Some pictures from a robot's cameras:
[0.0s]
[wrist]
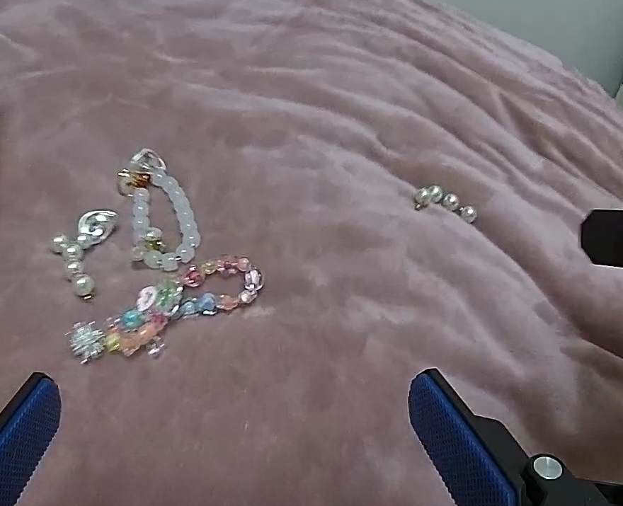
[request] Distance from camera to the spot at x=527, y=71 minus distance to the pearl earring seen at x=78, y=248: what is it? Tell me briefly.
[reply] It's 24.8 centimetres farther away.
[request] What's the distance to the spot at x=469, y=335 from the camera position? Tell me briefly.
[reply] Approximately 22.8 centimetres.
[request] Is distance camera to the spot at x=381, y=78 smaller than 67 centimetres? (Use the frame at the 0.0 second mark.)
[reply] yes
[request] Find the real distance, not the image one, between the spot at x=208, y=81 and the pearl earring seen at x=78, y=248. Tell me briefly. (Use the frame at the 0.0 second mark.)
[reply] Somewhere around 19.8 centimetres.
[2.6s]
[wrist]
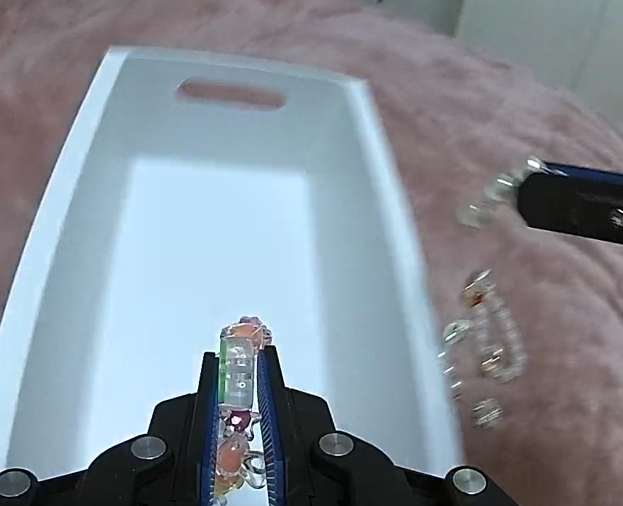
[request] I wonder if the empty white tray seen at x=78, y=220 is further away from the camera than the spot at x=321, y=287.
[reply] no
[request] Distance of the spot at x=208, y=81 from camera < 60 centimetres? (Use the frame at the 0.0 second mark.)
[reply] yes
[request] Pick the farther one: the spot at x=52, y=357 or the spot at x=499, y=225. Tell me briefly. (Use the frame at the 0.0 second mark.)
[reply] The spot at x=499, y=225 is further.
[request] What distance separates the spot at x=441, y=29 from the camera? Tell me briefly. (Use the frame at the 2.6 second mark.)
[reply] I'd estimate 141.3 centimetres.
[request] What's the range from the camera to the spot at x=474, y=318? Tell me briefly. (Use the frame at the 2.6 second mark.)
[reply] 31.7 centimetres.
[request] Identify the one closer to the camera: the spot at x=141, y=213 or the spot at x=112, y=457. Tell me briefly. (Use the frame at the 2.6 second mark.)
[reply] The nearer one is the spot at x=112, y=457.
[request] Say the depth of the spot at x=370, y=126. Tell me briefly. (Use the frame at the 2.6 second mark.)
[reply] Around 27.1 centimetres.
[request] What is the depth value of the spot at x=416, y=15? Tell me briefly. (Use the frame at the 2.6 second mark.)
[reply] Estimated at 142.4 centimetres.
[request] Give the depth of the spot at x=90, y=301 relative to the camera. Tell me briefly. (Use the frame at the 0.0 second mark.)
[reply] 20.6 centimetres.
